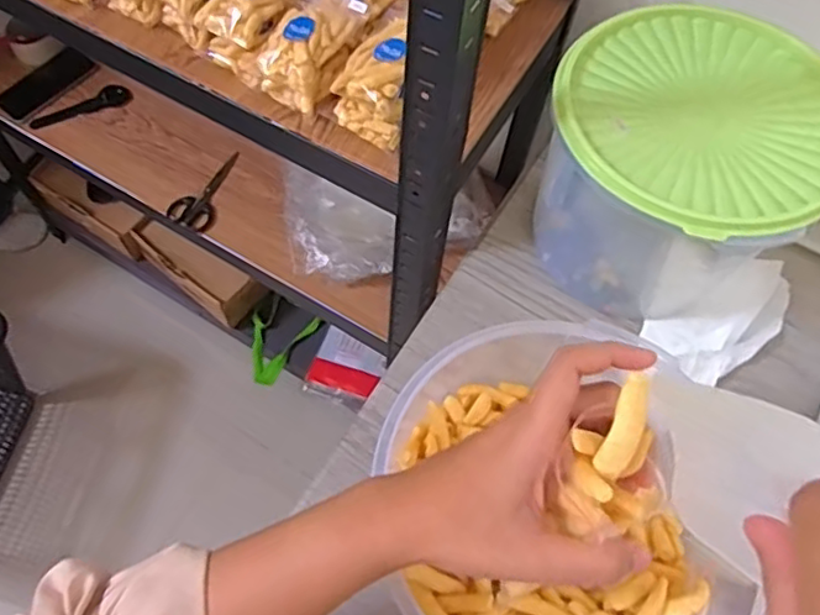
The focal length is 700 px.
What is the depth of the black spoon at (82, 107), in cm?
112.7
